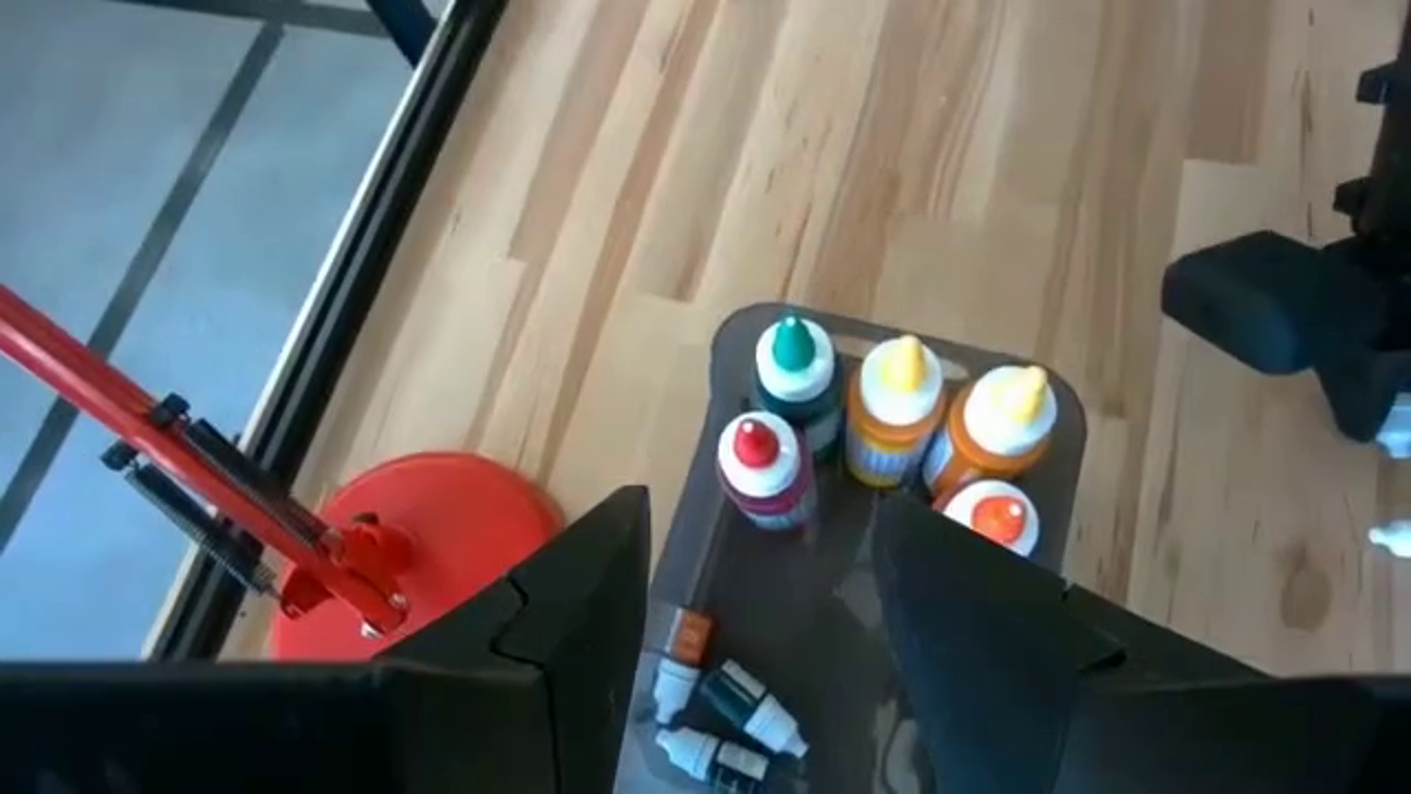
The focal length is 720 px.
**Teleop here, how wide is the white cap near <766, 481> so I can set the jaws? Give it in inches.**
About 1.2 in.

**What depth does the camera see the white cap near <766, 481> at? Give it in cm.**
About 24.4 cm.

